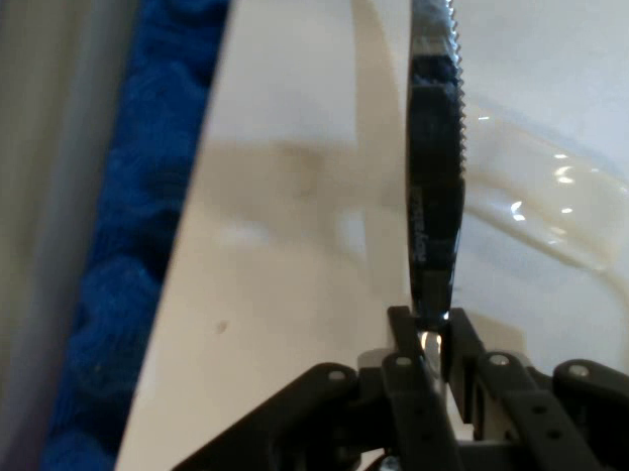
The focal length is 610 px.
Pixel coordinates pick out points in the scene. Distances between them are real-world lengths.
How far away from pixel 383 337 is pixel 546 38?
12.3 cm

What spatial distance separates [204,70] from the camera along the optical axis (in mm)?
436

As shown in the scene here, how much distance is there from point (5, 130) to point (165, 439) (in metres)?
0.373

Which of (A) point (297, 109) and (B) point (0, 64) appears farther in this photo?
(B) point (0, 64)

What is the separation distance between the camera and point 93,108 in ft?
1.653

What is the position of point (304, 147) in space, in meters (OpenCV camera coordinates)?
(-0.004, -0.033, 0.228)

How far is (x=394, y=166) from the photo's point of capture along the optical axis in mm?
226

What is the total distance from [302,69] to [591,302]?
13.6cm

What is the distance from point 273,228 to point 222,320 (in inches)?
1.66

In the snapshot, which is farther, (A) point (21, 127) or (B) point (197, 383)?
(A) point (21, 127)

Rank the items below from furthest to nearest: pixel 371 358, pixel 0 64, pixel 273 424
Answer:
pixel 0 64
pixel 371 358
pixel 273 424

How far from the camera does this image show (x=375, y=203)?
0.749 feet

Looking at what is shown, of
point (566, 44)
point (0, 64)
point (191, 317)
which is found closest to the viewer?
point (566, 44)

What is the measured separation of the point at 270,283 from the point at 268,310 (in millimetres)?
11

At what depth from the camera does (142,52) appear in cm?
44.5

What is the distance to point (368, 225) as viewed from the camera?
0.230m

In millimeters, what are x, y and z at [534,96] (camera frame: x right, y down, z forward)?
(78, -49, 218)

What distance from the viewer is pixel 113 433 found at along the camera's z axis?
474 mm

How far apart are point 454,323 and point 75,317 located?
0.377 metres

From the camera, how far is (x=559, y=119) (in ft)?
0.714

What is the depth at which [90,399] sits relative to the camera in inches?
18.56

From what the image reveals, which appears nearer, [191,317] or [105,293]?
[191,317]

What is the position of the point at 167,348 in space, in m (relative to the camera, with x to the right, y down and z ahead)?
(-0.059, 0.045, 0.245)
